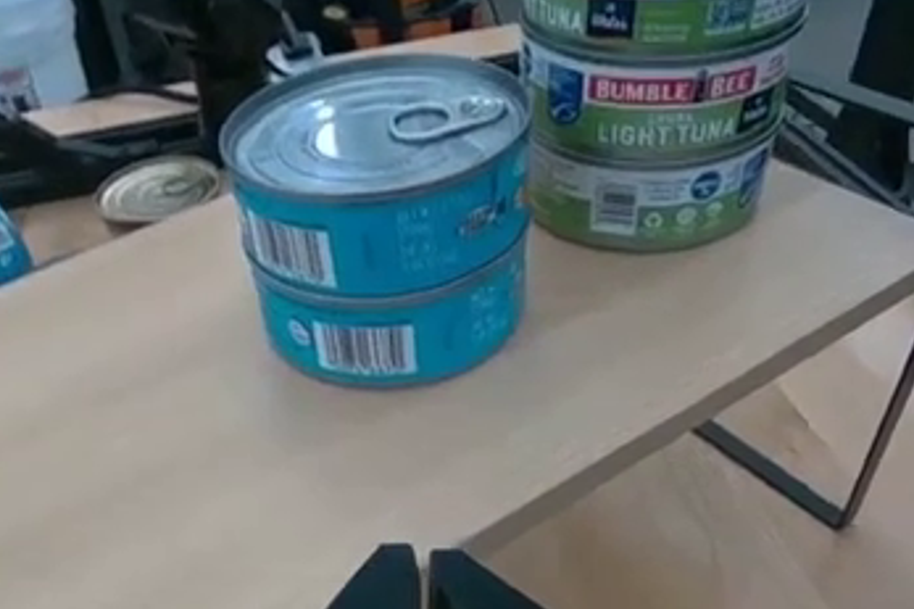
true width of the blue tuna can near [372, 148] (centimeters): 7.6
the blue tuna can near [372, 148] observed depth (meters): 0.224
